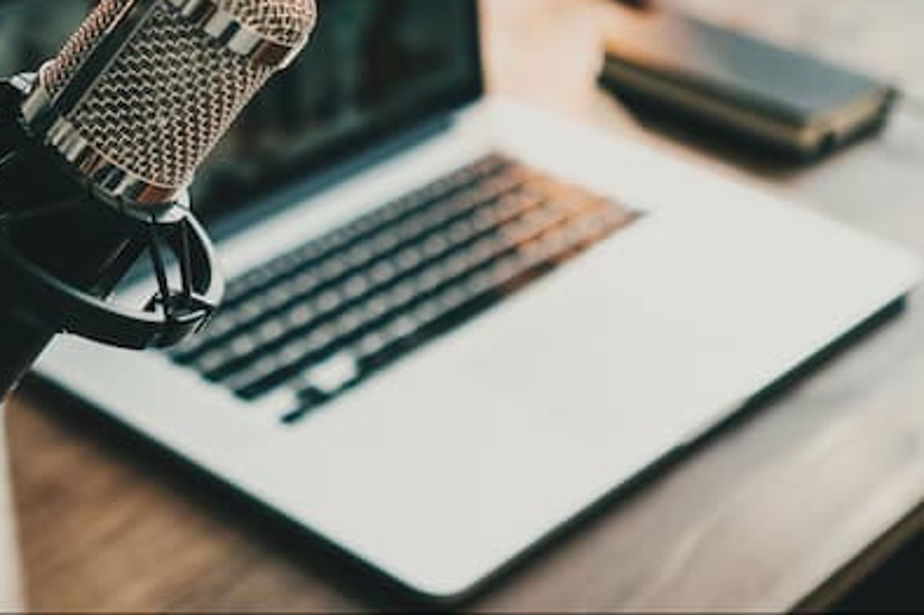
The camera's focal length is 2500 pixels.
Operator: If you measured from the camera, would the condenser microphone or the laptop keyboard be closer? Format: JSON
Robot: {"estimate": "condenser microphone"}
